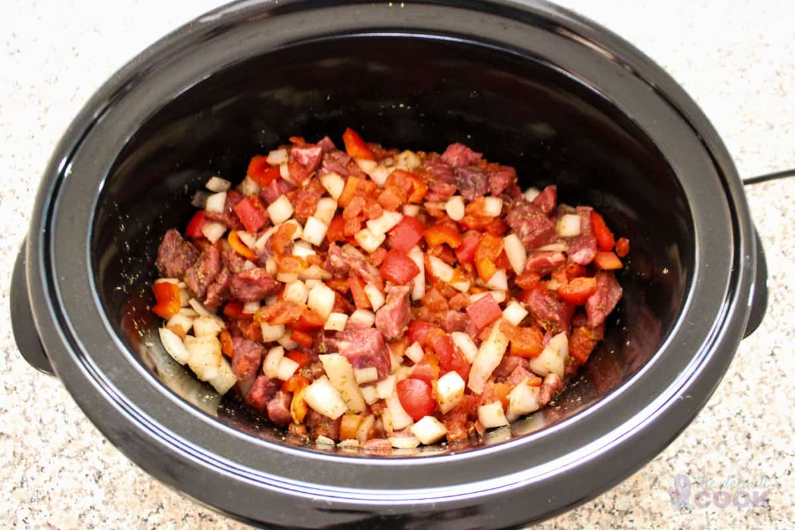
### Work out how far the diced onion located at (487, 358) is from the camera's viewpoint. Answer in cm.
The camera is 60 centimetres from the diced onion located at (487, 358).

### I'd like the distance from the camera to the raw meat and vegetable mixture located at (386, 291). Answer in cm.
Looks like 62 centimetres.

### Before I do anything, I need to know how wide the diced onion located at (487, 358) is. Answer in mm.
roughly 12 millimetres

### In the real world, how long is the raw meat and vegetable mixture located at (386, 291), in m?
Looks like 0.25 metres.

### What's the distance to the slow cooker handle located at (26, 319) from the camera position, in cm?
It's 54 centimetres away.

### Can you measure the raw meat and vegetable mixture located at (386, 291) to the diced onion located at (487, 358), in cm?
Approximately 7 centimetres.

